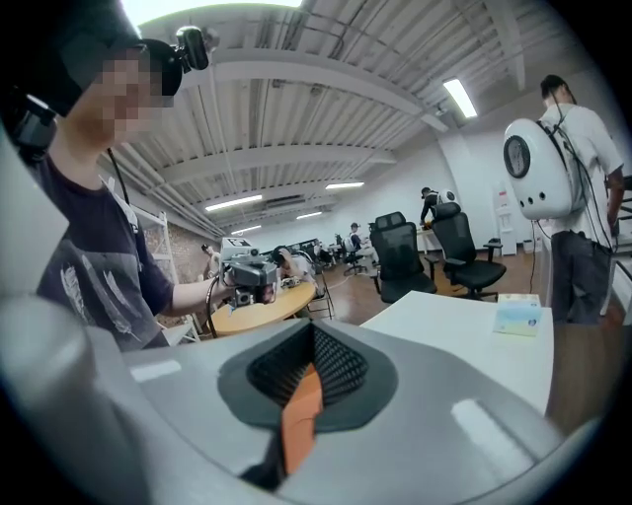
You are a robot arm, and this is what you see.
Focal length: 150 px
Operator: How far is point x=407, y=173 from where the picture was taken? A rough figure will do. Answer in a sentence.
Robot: That's 310 cm.
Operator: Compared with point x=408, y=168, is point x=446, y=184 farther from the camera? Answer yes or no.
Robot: no
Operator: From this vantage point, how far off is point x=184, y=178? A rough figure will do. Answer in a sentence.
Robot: I'd estimate 171 cm.
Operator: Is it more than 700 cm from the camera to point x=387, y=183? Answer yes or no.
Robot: no
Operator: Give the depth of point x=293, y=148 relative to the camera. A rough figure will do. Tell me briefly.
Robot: Roughly 228 cm from the viewpoint.
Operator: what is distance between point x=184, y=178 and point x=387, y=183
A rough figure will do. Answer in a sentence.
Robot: I get 449 cm.
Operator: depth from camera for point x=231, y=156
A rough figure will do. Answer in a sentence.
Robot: I'd say 193 cm.
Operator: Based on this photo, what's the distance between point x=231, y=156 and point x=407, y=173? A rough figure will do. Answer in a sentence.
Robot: I get 377 cm.
